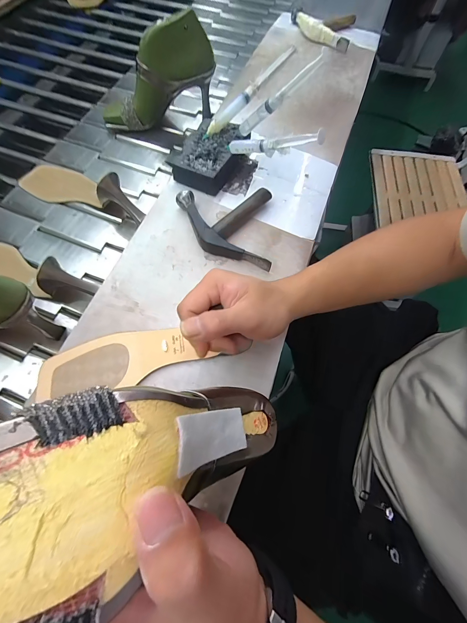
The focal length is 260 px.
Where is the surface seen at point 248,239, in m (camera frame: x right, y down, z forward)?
(0.023, -0.105, 0.385)

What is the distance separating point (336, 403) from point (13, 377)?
515 mm

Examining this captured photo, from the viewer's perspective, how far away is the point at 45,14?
76.9 centimetres

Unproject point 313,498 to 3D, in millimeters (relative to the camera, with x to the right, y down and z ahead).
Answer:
(125, 293, 412)

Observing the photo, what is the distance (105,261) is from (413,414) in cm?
48.0

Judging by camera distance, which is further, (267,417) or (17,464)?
(267,417)

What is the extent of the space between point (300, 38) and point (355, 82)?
189 millimetres

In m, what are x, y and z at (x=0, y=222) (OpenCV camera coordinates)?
(-0.405, -0.155, 0.458)

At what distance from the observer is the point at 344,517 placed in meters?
0.39

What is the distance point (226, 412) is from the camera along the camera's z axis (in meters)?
0.19

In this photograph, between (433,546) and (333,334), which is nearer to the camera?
(433,546)

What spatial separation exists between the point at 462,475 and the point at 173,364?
30.4cm

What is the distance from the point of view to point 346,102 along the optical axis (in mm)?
521

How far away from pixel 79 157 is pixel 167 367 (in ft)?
1.59

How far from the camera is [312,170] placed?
44.2 centimetres

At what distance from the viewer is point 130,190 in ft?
1.61

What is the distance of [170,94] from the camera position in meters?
0.51

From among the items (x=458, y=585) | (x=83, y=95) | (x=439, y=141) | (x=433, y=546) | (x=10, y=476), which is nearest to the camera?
(x=10, y=476)

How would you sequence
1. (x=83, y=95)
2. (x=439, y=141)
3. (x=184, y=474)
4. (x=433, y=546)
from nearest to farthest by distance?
(x=184, y=474)
(x=433, y=546)
(x=83, y=95)
(x=439, y=141)

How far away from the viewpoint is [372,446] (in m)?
0.33

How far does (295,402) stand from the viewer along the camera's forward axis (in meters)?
0.50

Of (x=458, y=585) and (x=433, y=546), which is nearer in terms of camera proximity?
(x=458, y=585)

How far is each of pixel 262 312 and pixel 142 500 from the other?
0.543 ft
